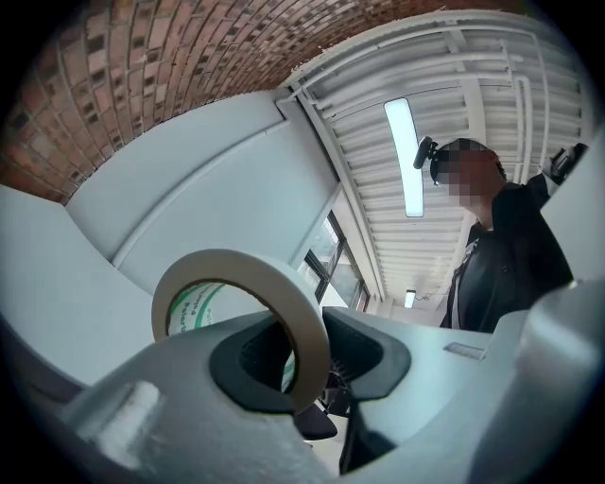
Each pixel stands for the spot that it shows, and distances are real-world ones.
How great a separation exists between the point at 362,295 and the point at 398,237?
1.973 metres

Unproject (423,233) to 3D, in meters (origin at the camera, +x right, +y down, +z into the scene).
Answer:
(1.929, -0.075, 1.909)

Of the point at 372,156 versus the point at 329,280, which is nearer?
the point at 372,156

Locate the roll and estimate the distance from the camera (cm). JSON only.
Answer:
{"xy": [236, 263], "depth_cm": 7.1}

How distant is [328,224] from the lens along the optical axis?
7.196 feet

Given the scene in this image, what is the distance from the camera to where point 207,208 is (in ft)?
2.307

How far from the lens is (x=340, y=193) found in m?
1.865

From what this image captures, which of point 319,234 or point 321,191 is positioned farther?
point 319,234

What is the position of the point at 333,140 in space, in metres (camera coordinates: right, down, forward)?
(0.344, -1.147, 1.479)

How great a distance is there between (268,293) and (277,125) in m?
1.372

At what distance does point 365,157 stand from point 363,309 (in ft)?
12.497

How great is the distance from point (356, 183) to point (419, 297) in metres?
3.601

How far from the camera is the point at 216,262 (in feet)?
0.232

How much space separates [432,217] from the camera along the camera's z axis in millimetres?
1664

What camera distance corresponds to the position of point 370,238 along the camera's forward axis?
7.971 ft

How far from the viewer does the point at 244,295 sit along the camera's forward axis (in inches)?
34.13

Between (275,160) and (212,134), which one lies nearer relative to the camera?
(212,134)

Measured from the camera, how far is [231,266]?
7.1 cm
